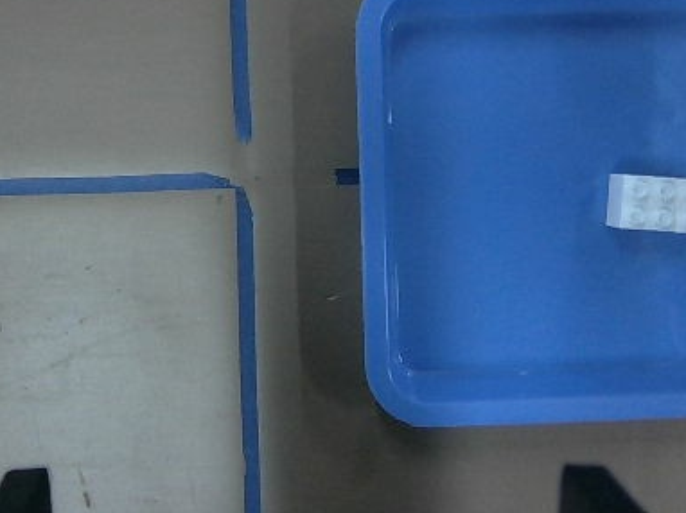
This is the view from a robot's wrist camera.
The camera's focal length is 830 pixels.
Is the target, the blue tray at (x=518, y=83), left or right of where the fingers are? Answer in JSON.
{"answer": "right"}
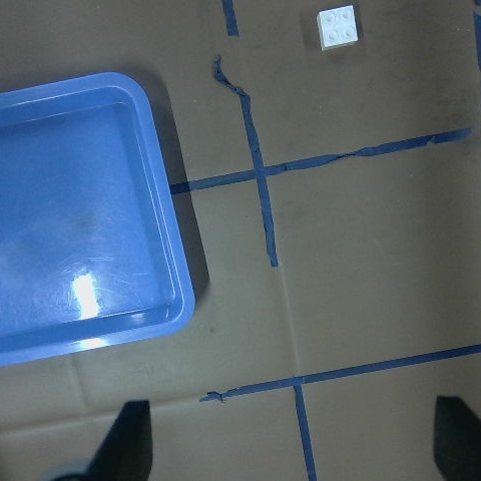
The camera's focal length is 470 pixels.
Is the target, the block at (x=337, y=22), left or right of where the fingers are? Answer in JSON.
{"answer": "right"}
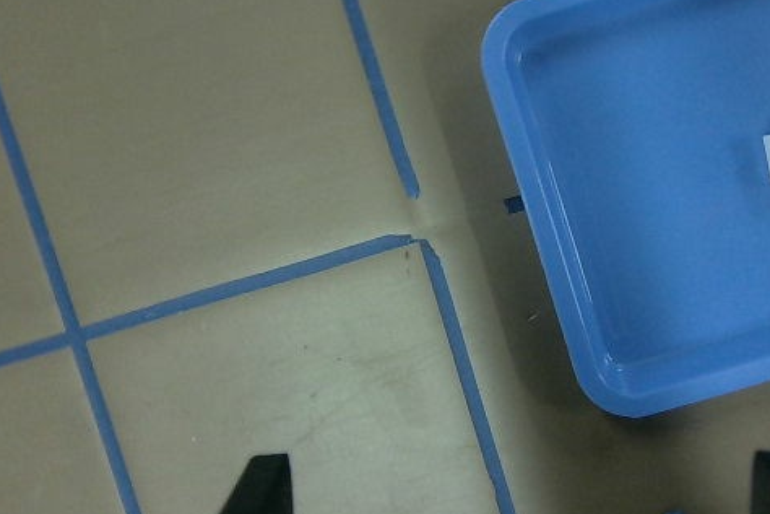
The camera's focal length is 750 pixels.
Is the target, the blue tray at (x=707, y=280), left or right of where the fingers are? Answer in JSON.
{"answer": "right"}
